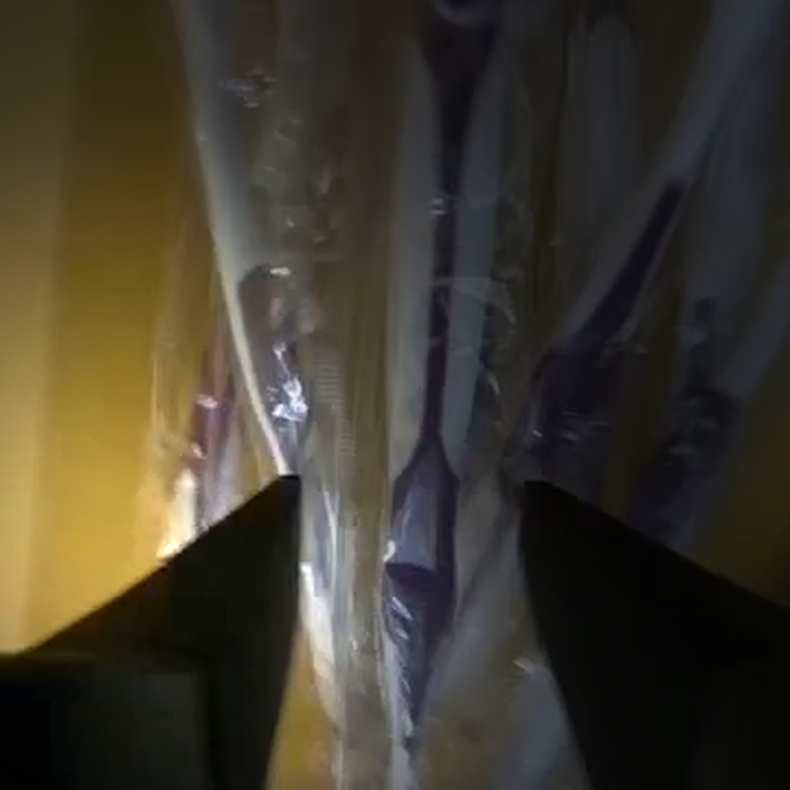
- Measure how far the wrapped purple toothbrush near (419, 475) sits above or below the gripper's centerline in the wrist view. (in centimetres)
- up by 0.3 cm
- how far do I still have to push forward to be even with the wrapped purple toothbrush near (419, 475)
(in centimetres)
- 1.3 cm
